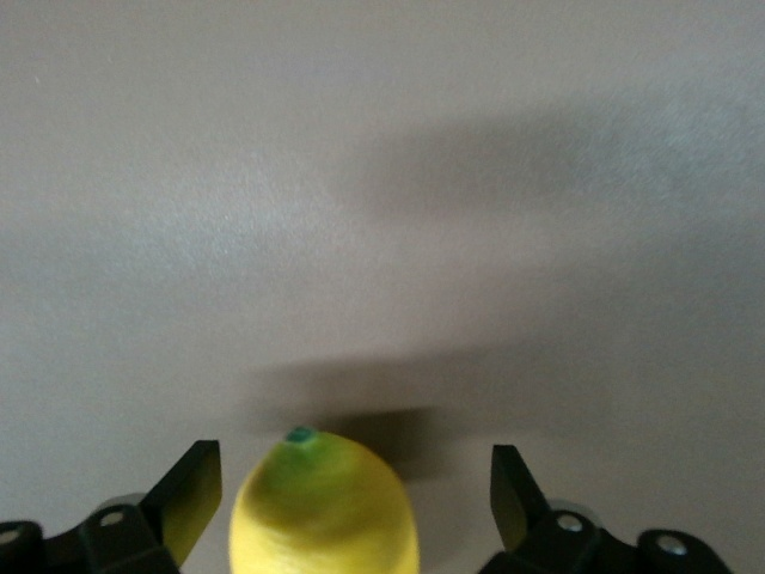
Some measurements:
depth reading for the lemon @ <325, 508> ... 12cm
